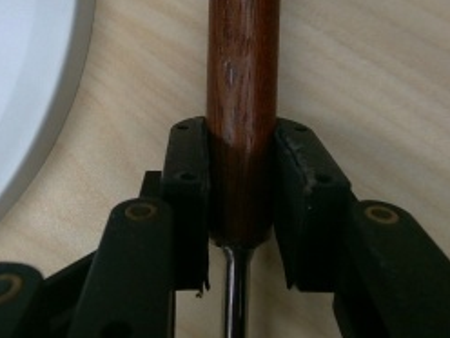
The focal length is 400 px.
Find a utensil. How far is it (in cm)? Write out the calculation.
Location: (244, 39)
Opposite edges: (207, 117), (274, 119)
Span in pixels = √((274 − 207)² + (119 − 117)²) = 67 px
True span ≈ 1.4 cm
Depth = focal length × true span ÷ span in pixels = 400 × 1.4 ÷ 67 = 8.4 cm
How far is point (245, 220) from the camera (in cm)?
8.3
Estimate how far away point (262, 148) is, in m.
0.084
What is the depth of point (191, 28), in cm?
11.7
